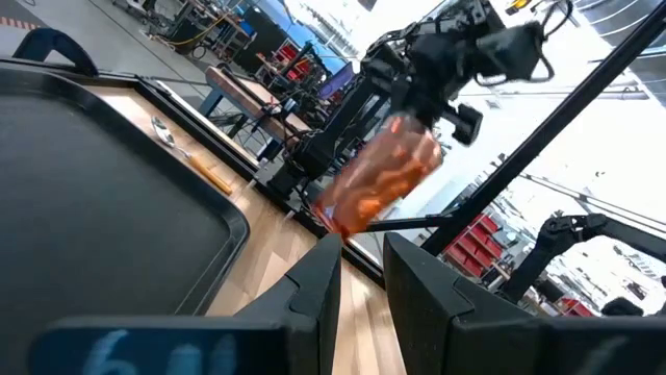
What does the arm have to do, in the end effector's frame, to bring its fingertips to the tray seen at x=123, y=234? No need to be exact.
Shift 9 in left, 4 in down and 9 in forward.
